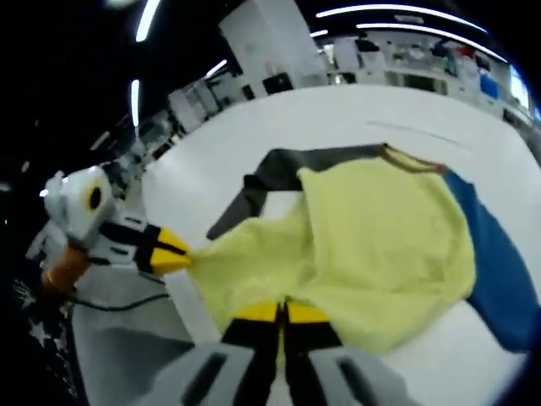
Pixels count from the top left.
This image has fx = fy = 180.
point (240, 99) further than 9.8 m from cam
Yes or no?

no

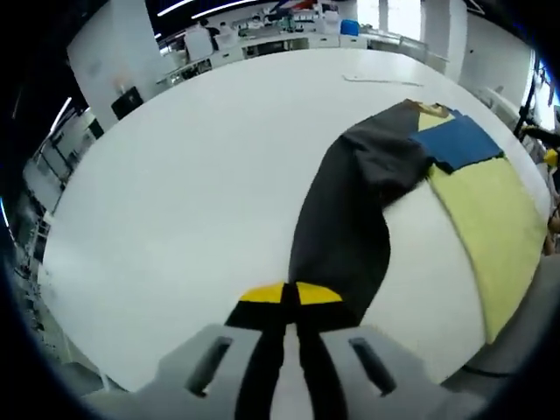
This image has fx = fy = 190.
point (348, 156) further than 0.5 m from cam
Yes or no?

no

